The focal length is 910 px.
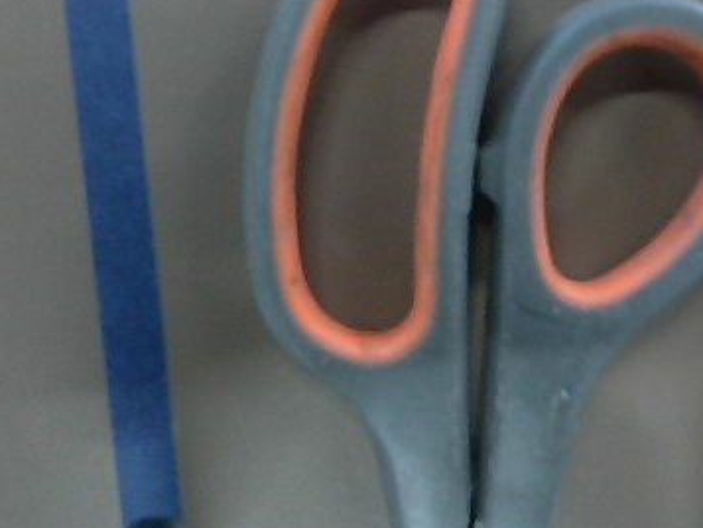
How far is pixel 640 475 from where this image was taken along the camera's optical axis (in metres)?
0.153

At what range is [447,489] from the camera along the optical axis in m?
0.144

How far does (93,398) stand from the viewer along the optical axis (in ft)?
0.501

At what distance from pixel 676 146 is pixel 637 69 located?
14 millimetres

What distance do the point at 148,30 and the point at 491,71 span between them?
0.054 m

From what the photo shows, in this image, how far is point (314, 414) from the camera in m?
0.153

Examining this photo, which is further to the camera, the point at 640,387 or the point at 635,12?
the point at 640,387

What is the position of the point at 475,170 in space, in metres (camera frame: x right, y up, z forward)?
(0.019, 0.014, 0.139)

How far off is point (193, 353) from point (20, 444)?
3.3 cm

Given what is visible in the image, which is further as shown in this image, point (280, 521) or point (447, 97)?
point (280, 521)

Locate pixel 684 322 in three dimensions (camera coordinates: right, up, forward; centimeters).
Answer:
(5.4, -1.0, 14.9)

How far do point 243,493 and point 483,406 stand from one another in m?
0.043

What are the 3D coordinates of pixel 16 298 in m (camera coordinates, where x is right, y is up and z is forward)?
(-0.054, -0.006, 0.150)

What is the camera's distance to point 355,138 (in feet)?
0.476

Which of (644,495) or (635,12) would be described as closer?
(635,12)

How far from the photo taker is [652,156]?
144 mm

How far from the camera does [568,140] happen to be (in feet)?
0.473

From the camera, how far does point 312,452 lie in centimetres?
15.4

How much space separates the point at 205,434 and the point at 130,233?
0.035 m

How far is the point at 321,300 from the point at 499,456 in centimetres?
3.7

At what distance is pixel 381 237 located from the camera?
147 mm
